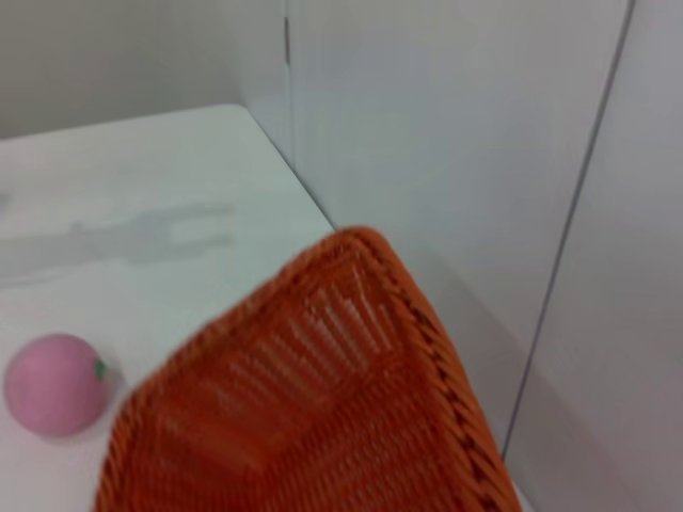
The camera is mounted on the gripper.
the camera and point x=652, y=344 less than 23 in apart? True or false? true
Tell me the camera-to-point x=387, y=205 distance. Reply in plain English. Around 20.2 in.
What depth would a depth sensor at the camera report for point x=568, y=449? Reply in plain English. Roughly 14.1 in.
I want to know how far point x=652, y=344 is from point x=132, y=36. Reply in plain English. Straight line: 33.1 in.
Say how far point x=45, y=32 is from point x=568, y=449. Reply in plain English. Roughly 32.8 in in a straight line.
